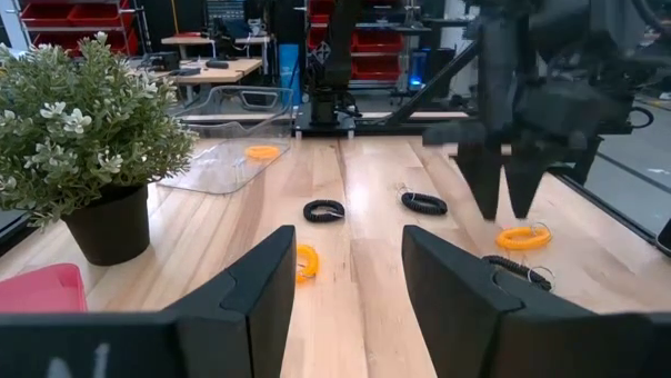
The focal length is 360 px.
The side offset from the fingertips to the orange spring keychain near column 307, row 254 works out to 2.4 centimetres to the left.
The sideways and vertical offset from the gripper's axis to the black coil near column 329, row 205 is 0.3 centimetres to the right and 14.2 centimetres down.
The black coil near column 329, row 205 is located 37.9 centimetres from the end effector's fingertips.
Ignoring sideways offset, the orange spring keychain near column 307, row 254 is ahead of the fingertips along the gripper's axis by 24.8 centimetres.
